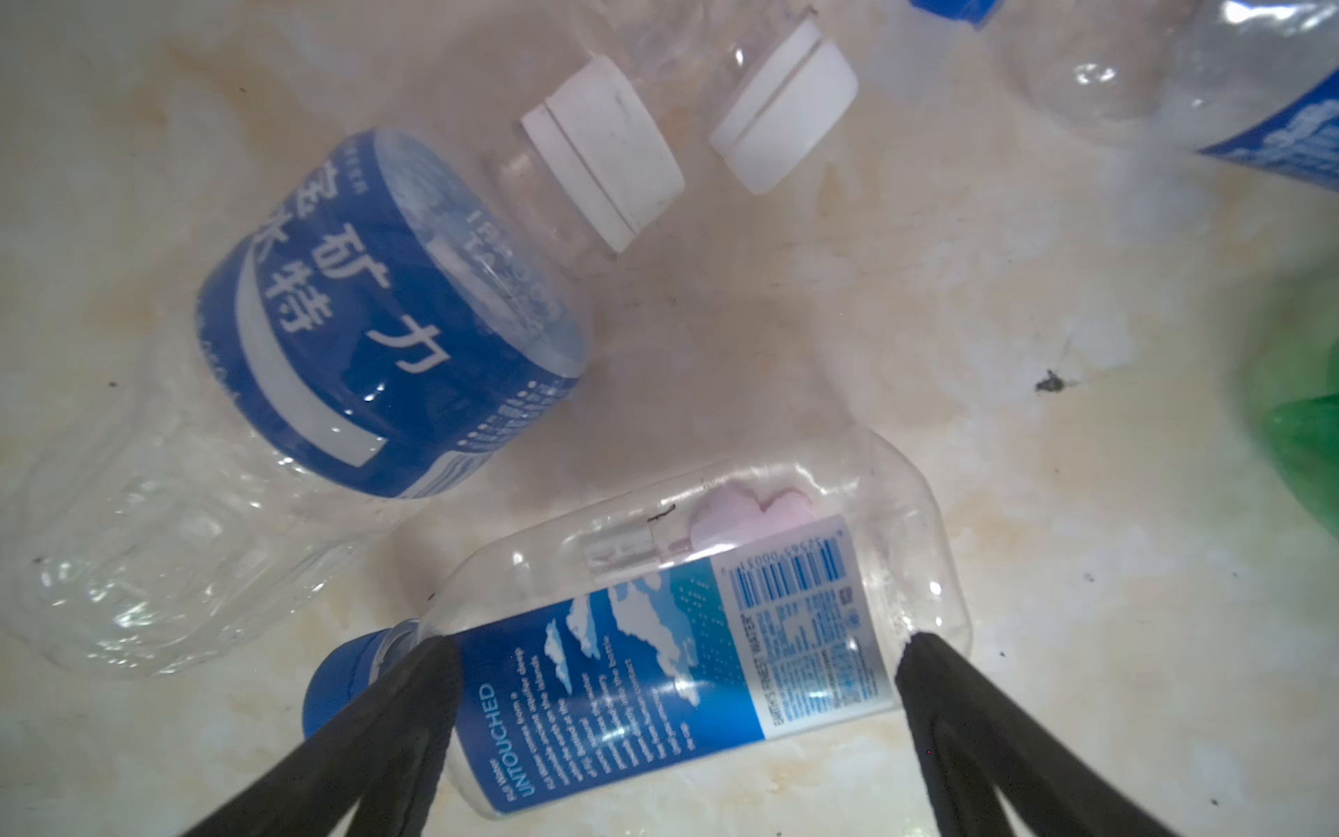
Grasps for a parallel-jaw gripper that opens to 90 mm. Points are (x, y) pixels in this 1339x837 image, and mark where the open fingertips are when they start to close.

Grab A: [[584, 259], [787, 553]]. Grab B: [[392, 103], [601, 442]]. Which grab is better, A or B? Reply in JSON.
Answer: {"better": "B", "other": "finger_hits_object"}

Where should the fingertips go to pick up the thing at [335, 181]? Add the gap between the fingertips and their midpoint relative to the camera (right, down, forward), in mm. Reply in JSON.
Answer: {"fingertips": [[368, 125], [597, 435]], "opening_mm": 82, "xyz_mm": [-44, -24, 108]}

